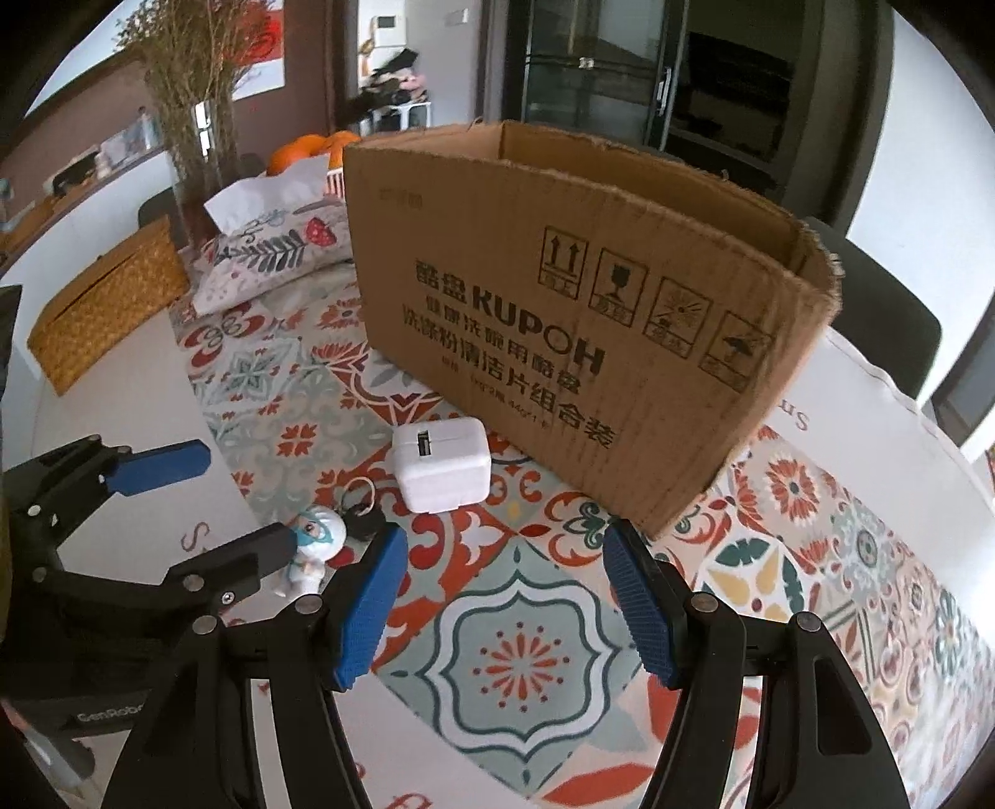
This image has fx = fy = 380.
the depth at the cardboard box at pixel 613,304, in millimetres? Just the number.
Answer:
119
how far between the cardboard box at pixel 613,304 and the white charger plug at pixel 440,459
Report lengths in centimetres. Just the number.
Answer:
9.6
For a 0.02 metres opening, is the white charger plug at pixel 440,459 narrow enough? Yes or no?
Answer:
No.
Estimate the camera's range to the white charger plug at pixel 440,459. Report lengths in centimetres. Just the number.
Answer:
16.5
